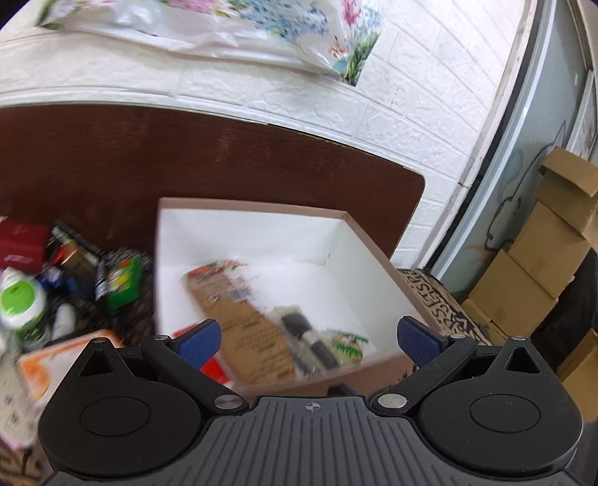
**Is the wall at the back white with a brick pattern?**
Yes, it is.

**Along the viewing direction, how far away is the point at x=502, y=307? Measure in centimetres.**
around 100.0 centimetres

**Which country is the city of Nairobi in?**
Kenya

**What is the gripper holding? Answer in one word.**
Nothing

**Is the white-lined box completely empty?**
No, there are several packets inside it.

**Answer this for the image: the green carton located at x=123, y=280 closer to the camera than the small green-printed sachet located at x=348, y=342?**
yep

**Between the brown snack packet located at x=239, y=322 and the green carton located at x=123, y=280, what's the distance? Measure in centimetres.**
around 15.4 centimetres

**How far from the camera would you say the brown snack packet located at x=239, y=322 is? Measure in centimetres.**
around 33.1 centimetres

